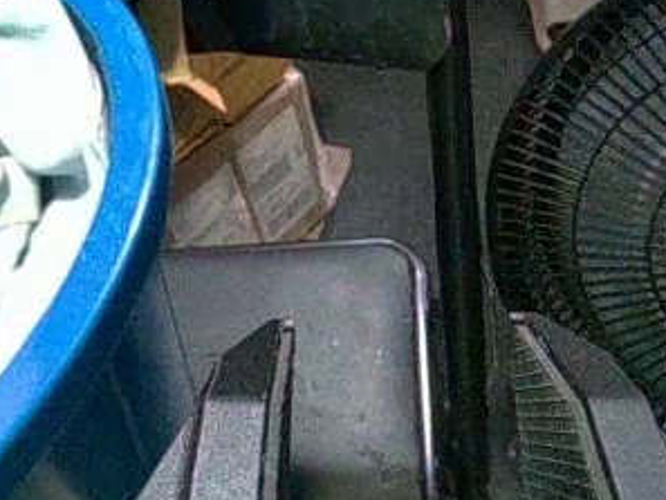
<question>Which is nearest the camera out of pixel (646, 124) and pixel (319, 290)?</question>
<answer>pixel (646, 124)</answer>
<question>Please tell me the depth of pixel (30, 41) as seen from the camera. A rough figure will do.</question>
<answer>27 cm</answer>
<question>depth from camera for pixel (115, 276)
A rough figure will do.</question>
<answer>19 cm</answer>
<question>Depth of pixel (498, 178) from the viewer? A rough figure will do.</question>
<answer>48 cm</answer>
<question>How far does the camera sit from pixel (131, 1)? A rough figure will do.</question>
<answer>31 cm</answer>
